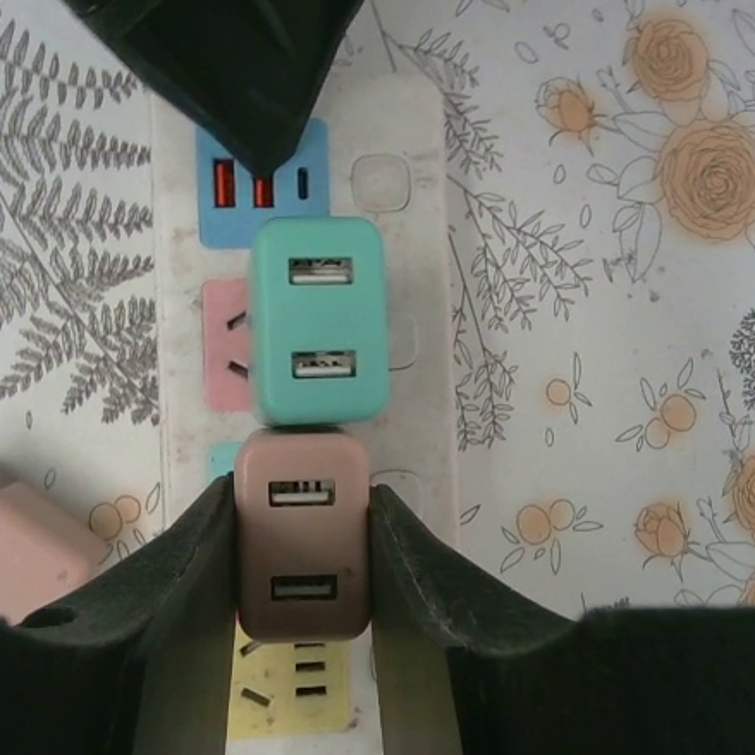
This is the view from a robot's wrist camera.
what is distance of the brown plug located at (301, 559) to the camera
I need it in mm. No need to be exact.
125 mm
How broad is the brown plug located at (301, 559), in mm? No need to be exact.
21 mm
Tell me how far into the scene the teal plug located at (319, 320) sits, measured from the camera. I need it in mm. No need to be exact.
130 mm
